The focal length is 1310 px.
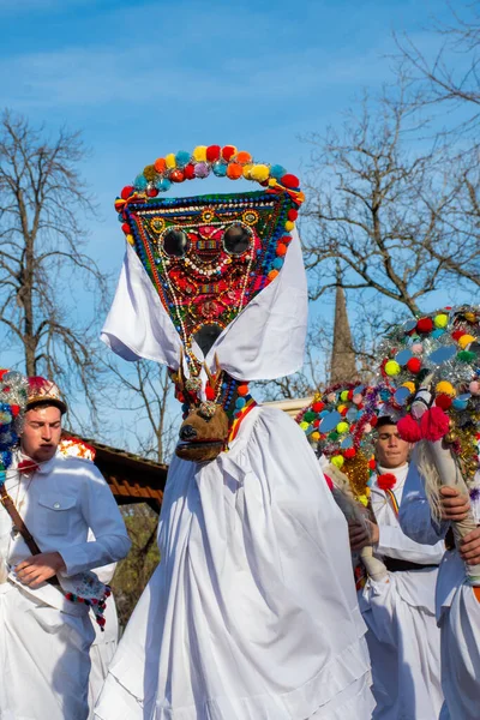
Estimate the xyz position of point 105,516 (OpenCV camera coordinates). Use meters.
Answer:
(-0.85, 0.99, 8.27)

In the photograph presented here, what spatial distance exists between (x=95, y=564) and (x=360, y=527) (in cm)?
169

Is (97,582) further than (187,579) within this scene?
Yes

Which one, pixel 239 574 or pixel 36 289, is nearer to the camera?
pixel 239 574

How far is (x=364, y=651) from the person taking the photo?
20.6 feet

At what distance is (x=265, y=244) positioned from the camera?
670cm

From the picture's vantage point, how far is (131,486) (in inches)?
614

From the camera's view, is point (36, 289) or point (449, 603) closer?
point (449, 603)

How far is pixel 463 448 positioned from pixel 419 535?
637mm

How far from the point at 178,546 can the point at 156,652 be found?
0.52m

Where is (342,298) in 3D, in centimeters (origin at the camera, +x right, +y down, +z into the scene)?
(196, -118, 2505)

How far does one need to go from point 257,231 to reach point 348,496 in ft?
7.88

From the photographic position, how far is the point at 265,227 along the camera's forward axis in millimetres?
6730

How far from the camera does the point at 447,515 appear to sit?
6504 millimetres

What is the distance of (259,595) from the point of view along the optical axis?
20.2ft

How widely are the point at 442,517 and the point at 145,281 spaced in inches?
76.5

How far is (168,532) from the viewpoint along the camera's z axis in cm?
655

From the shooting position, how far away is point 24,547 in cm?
820

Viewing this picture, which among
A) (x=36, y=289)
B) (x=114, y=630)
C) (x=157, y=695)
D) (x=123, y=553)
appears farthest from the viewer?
(x=36, y=289)

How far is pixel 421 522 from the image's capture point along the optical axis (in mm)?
6898

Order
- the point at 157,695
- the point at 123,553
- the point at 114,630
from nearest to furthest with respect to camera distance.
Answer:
1. the point at 157,695
2. the point at 123,553
3. the point at 114,630

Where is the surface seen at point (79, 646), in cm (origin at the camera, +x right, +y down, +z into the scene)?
(-99, 177, 812)

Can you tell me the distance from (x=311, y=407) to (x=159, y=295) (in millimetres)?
3319
